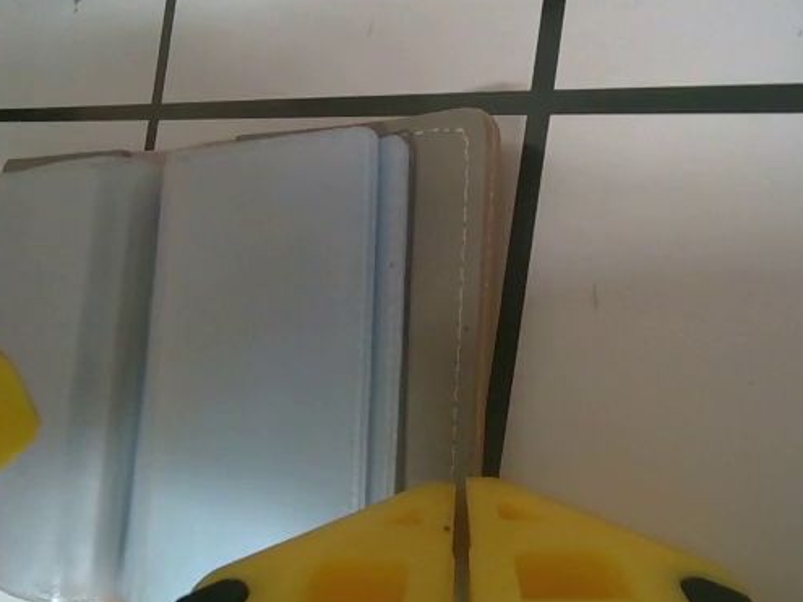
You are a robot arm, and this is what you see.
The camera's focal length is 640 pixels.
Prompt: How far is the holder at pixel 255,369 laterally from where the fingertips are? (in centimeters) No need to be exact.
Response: 4 centimeters to the left

